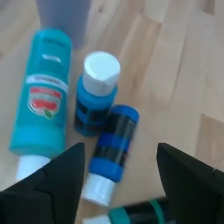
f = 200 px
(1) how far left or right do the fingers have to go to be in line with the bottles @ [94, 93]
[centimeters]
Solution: 2.0 cm left
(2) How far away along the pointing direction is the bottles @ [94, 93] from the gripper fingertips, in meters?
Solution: 0.055 m
